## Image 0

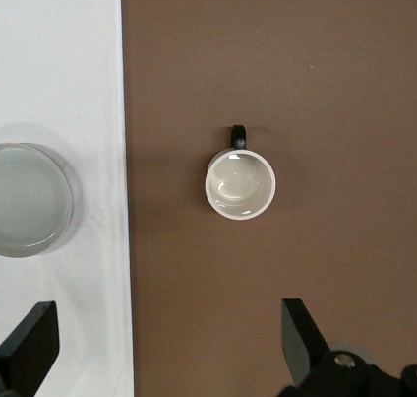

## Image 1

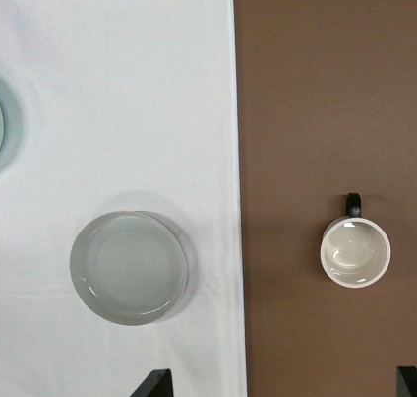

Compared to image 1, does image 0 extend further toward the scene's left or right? right
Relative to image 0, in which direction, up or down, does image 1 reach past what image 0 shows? up
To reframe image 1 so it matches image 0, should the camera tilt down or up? down
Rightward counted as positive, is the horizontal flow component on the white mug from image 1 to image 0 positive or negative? negative
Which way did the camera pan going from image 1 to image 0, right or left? right
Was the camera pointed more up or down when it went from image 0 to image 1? up
